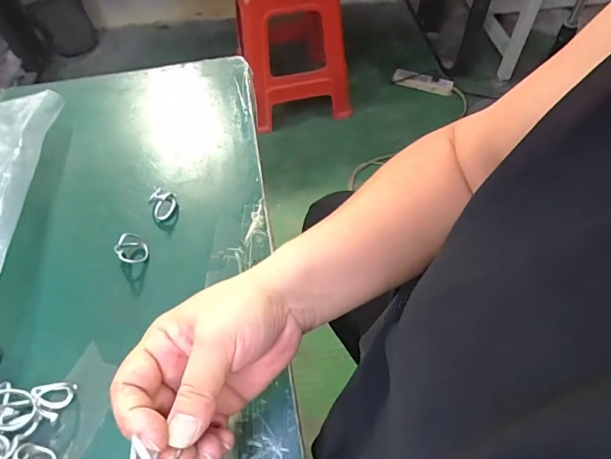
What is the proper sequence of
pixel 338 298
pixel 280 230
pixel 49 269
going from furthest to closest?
pixel 280 230
pixel 49 269
pixel 338 298

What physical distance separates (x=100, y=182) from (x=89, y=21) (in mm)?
1751

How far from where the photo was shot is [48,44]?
1722 mm

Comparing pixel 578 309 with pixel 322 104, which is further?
pixel 322 104

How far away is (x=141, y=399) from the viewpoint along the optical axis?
21.6 centimetres

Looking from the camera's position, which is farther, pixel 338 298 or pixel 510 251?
pixel 338 298

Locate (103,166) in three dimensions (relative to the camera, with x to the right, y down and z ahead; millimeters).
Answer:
(-206, -64, 433)

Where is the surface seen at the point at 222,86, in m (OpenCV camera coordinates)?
(-0.096, -0.166, 0.493)

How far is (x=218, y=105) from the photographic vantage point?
0.47 metres

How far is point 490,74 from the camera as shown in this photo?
5.589ft

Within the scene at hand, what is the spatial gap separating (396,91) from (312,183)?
2.007 feet

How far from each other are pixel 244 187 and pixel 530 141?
10.21 inches

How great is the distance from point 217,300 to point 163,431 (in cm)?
7.0

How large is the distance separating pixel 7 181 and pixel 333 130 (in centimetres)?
126.3

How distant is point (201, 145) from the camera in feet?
1.43

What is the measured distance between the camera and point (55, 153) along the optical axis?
0.44m

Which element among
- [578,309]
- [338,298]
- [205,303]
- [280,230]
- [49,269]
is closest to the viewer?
[578,309]

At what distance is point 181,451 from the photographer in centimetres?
20.7

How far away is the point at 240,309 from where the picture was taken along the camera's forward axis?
0.767 ft

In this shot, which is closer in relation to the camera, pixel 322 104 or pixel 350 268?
pixel 350 268

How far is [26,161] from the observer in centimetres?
37.3

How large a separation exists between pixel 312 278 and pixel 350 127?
131.7 centimetres

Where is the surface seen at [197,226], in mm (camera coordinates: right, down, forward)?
(-97, -2, 381)
